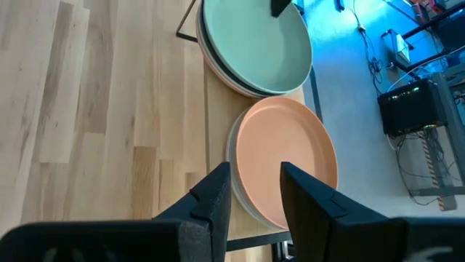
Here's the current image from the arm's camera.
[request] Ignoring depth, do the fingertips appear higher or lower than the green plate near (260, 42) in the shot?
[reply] lower
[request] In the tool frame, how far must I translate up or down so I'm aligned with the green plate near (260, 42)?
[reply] up: 56 mm
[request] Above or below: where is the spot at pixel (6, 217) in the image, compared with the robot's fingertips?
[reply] below
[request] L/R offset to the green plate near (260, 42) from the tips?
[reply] right: 27 mm
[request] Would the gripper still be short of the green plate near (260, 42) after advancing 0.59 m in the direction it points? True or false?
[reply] false
